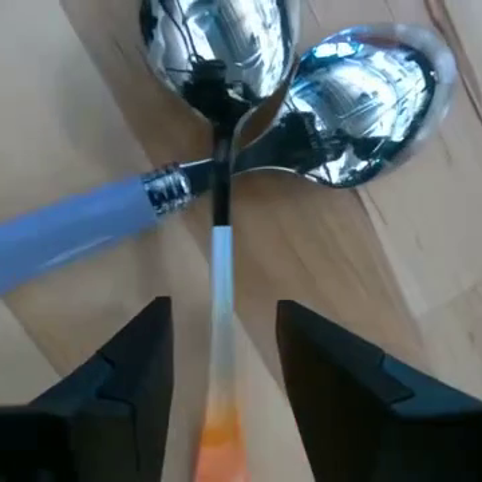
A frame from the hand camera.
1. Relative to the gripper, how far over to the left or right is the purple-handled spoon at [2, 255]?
5.7 centimetres to the left
